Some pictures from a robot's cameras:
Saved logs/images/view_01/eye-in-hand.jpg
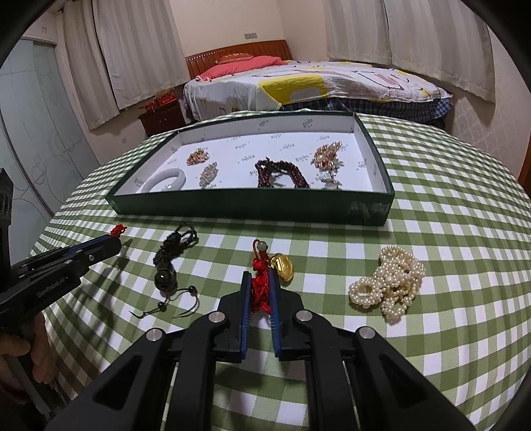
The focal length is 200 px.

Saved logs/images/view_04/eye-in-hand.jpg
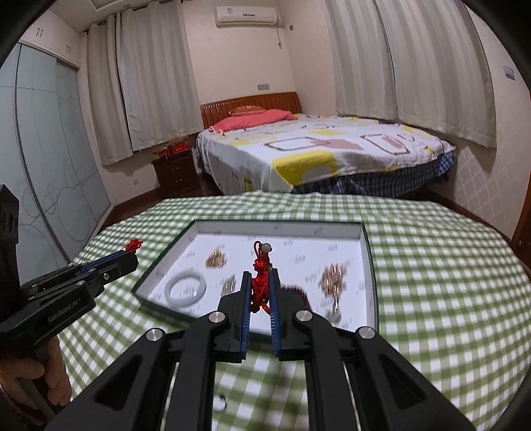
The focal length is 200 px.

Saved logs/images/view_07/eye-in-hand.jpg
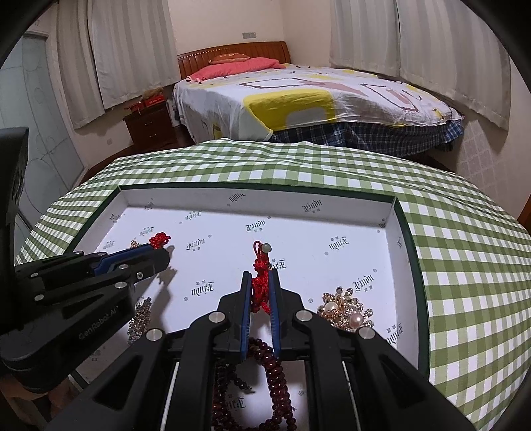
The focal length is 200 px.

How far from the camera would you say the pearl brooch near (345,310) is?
approx. 115 millimetres

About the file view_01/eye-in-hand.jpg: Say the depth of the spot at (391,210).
approx. 158 millimetres

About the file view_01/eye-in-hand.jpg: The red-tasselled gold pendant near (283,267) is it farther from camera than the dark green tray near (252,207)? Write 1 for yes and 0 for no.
0

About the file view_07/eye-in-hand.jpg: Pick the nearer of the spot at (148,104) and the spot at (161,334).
the spot at (161,334)

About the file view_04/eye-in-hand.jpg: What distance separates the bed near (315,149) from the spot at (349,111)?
approx. 1551 millimetres

